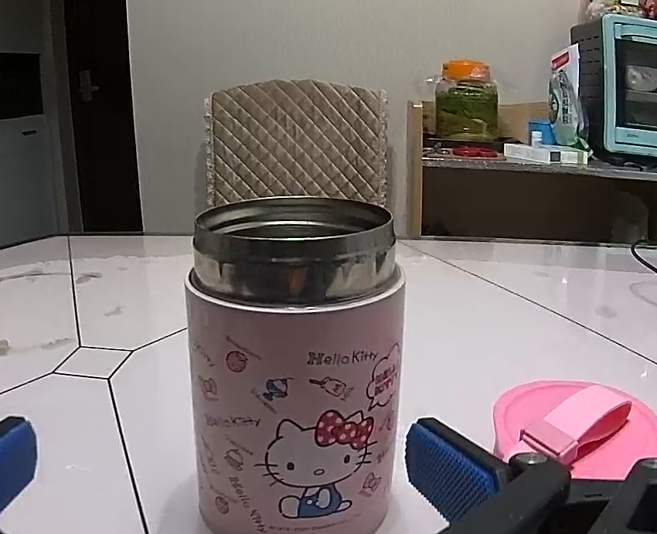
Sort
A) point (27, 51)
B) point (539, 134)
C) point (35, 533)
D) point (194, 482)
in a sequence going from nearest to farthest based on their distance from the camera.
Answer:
1. point (35, 533)
2. point (194, 482)
3. point (539, 134)
4. point (27, 51)

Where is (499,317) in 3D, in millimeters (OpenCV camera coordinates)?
(143, 40, 462)

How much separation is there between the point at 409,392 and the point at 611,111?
99.3cm

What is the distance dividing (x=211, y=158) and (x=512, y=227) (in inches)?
29.90

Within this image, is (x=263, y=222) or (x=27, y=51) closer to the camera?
(x=263, y=222)

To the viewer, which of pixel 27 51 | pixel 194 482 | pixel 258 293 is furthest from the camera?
pixel 27 51

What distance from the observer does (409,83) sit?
1.381 metres

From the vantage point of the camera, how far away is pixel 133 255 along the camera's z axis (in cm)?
63.4

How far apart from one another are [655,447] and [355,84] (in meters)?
1.292

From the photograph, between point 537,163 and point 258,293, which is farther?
point 537,163

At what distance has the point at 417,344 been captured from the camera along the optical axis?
1.355 feet

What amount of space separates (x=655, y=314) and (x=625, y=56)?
808 mm

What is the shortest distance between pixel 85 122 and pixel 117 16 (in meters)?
0.644

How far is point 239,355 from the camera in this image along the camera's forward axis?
187 millimetres

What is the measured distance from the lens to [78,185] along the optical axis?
308.3 cm

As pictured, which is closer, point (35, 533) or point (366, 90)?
point (35, 533)

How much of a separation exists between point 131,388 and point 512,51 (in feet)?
4.268

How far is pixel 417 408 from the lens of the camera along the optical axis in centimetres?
32.8

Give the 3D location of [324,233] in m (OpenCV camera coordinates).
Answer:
(-0.002, -0.013, 0.225)

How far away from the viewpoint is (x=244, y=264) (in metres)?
0.186

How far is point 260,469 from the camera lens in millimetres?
198

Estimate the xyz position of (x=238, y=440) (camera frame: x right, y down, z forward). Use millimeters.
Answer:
(-31, 62, 197)

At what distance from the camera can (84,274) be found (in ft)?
1.850
